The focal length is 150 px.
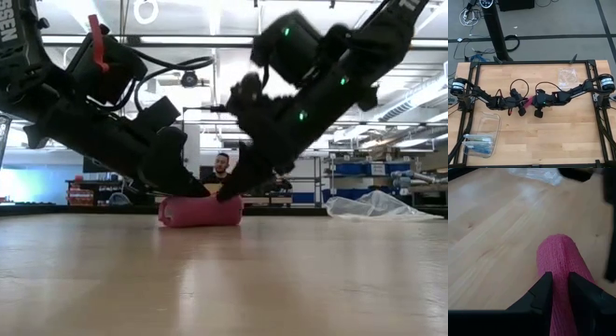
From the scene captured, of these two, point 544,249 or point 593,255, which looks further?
point 593,255

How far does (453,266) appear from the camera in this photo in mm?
169

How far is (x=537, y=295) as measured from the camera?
7.0 cm

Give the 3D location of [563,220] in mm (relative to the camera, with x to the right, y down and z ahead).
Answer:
(45, -44, 211)

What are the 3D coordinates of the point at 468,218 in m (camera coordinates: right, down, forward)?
(-0.092, -0.049, 0.229)

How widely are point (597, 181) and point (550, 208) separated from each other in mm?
143

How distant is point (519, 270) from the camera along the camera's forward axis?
0.158m

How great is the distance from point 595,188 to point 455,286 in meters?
0.276

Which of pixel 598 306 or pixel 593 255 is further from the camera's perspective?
pixel 593 255

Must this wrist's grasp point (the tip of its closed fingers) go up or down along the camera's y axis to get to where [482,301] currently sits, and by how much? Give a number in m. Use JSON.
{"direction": "down", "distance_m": 0.024}

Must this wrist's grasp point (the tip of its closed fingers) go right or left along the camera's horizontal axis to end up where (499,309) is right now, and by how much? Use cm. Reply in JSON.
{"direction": "left", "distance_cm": 4.9}

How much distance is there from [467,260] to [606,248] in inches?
6.24

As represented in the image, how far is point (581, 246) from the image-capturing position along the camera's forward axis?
0.175 metres

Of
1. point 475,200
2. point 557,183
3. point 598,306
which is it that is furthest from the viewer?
point 557,183

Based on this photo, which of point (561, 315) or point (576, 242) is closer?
point (561, 315)

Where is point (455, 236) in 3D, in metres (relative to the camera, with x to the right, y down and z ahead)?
(-0.098, -0.020, 0.203)

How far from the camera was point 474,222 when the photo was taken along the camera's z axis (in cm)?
22.0

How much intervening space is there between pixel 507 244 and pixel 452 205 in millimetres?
138

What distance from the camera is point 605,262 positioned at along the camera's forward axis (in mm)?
157

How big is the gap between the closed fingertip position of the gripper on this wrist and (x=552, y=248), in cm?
3.6

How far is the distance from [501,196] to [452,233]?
4.24 inches

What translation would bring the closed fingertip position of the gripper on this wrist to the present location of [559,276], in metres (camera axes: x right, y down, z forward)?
(0.000, -0.002, 0.003)

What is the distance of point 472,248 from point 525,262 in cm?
6.8

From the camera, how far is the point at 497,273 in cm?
15.9

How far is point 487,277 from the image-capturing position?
156mm

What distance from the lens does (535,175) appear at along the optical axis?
1.063 feet

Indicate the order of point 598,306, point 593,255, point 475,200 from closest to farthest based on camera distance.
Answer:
point 598,306 → point 593,255 → point 475,200
